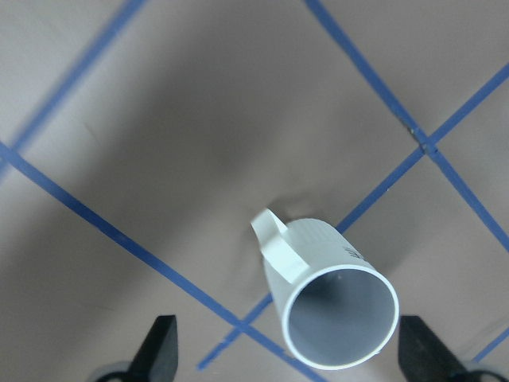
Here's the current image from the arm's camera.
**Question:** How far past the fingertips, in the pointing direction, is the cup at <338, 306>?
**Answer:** 159 mm

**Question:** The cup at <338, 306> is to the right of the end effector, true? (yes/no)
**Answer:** Yes

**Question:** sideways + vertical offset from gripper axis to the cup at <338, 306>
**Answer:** Right by 60 mm / down by 61 mm

